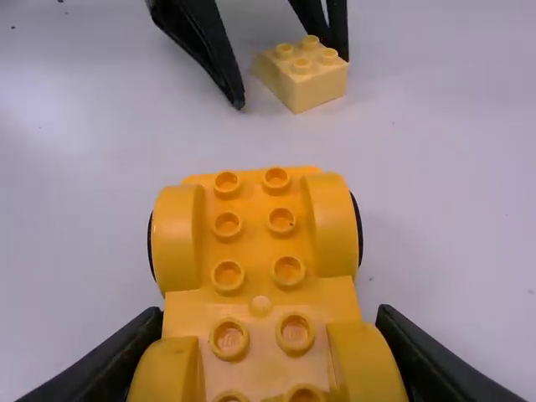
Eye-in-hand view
Q: Which way to the block seen at column 306, row 73 from the tool tip, left or right?
A: right
Q: Measure how far the block seen at column 306, row 73 sits above or below the gripper's centerline in the wrist view. Use cm.
A: up by 6.1 cm
